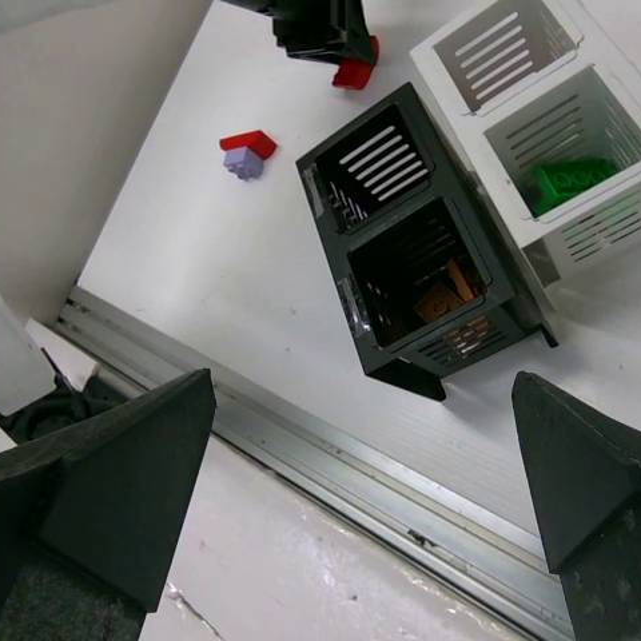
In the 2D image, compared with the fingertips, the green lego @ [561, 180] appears higher.
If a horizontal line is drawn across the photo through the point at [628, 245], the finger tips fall below it.
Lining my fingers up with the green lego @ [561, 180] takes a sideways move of 13.3 centimetres right.
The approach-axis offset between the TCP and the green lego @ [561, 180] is 23.4 centimetres.
